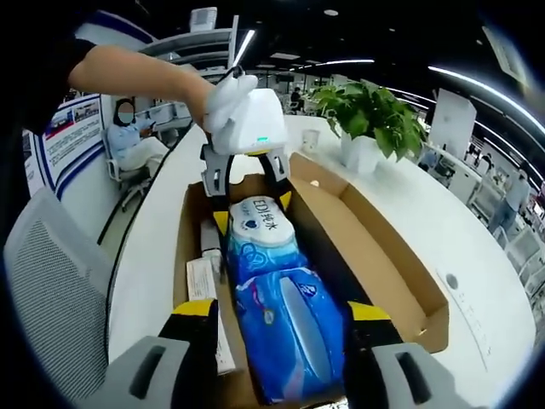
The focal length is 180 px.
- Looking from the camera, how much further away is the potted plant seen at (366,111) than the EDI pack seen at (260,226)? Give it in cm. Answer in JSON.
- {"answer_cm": 17.0}
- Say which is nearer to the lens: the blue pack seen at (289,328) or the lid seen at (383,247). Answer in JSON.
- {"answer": "blue pack"}
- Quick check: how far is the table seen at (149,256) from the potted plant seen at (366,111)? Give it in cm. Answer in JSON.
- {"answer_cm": 59.9}
